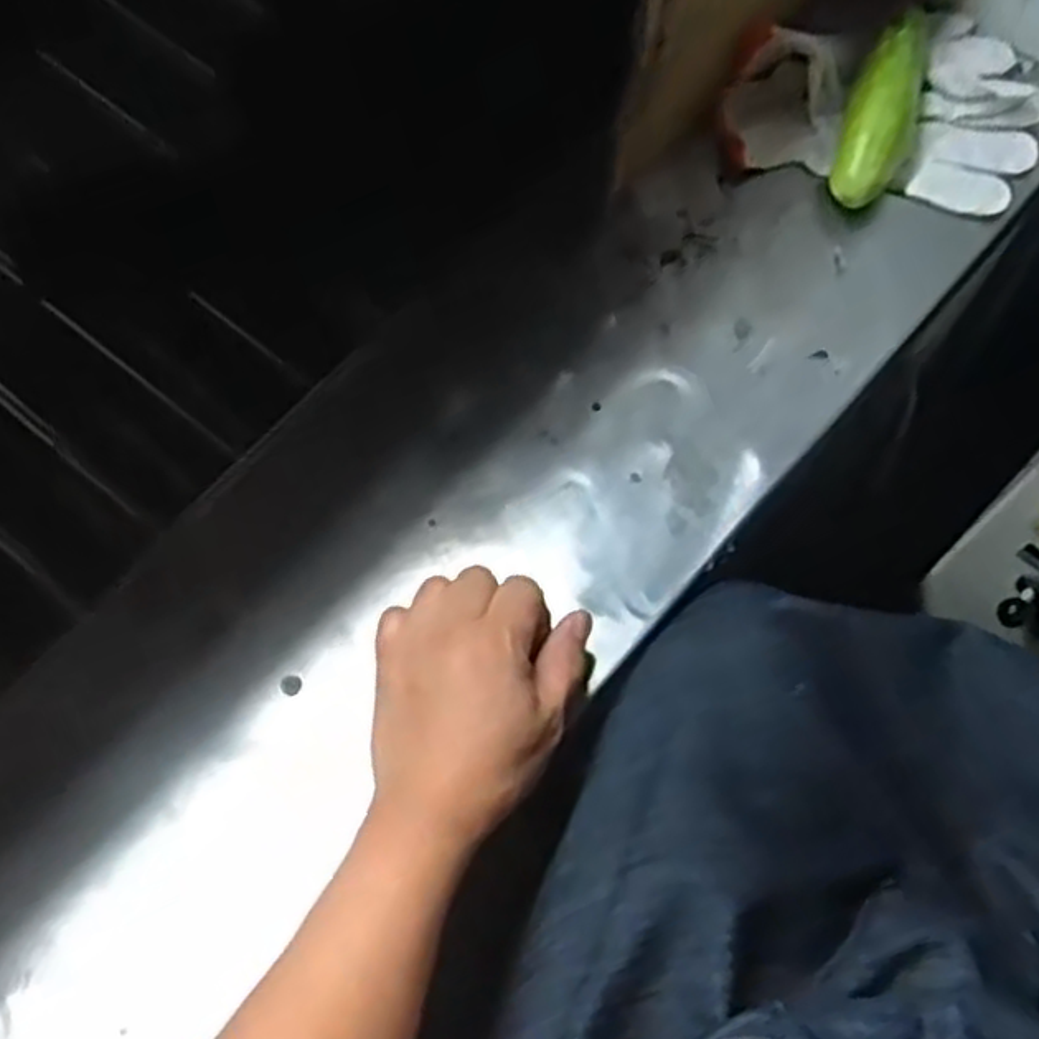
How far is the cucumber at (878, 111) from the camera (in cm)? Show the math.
Endpoints: (909, 11), (859, 212)
True size ≈ 11.9 cm
Size in the image = √((909 - 859)² + (212 - 11)²) = 207 px
Focal length ≈ 1050 px
Distance from the camera = focal length · true size / size in the image = 1050 · 11.9 / 207 = 60.4 cm
